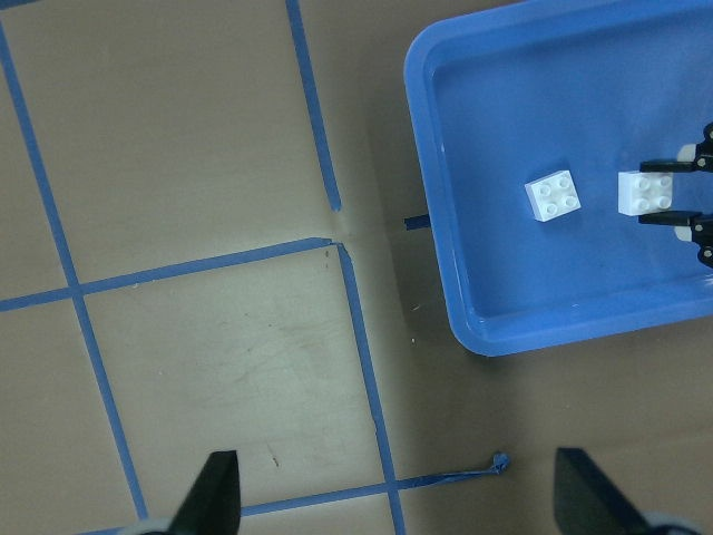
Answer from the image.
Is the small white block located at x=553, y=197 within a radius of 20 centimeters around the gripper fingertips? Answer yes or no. No
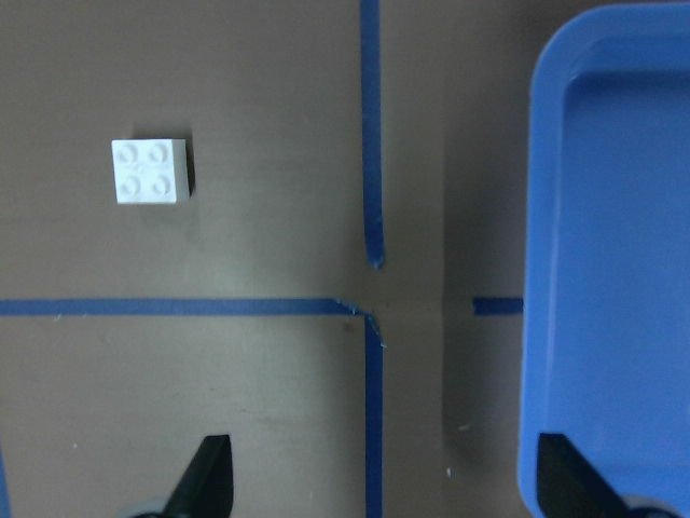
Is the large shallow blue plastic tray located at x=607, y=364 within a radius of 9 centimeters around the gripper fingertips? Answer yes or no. No
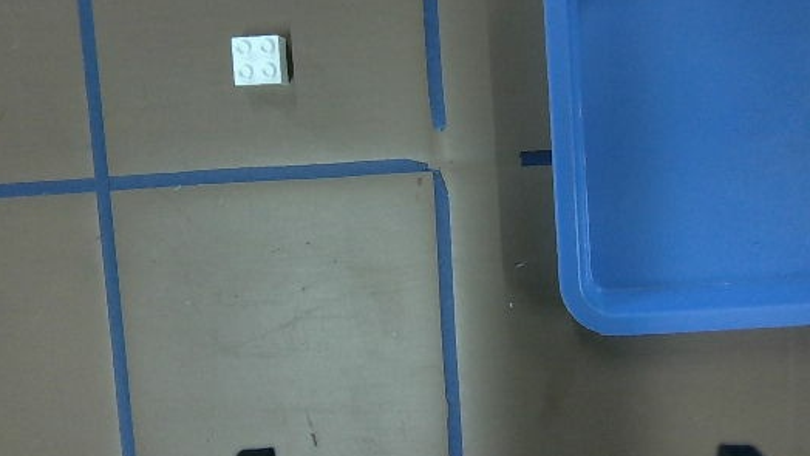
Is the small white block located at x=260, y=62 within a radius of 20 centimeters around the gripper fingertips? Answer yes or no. No
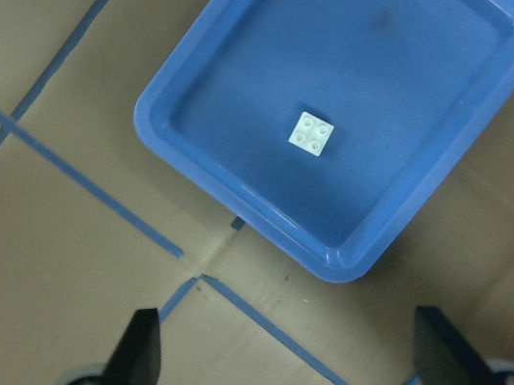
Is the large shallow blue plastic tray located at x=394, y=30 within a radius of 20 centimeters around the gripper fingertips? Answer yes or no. No
